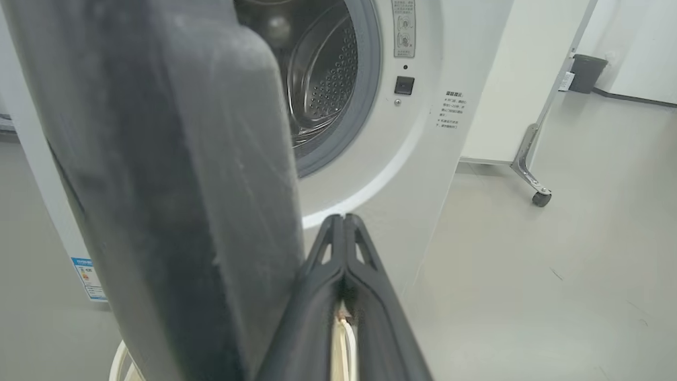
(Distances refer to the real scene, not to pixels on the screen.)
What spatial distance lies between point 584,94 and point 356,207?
3.25m

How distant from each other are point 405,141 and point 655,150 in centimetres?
207.9

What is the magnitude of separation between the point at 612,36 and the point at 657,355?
3.29 m

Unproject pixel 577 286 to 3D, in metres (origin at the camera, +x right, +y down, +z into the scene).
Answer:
(0.585, 0.237, 0.805)

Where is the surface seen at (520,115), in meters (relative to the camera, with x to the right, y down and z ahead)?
(0.624, -0.259, 1.118)

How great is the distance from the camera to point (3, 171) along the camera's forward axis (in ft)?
3.01

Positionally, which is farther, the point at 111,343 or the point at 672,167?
the point at 672,167

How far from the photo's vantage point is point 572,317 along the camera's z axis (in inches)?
28.44

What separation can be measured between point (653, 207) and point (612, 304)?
0.70m

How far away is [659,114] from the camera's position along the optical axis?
2488 mm

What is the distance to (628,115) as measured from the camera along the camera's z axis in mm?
2345

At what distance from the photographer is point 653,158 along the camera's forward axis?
1619 mm

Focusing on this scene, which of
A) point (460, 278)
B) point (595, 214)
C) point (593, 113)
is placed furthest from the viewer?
point (593, 113)

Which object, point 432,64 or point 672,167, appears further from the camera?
point 672,167

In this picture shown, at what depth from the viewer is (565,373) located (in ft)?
2.00

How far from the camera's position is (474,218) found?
1001mm

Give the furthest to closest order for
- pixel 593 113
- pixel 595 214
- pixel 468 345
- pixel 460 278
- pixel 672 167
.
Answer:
pixel 593 113
pixel 672 167
pixel 595 214
pixel 460 278
pixel 468 345

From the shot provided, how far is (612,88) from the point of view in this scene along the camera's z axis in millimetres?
2874

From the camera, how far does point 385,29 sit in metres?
0.36

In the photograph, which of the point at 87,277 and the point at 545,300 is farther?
the point at 545,300

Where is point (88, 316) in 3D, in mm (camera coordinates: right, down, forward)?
(-448, 226, 593)

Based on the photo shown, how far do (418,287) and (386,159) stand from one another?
1.330 feet

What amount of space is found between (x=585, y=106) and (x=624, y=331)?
2315mm
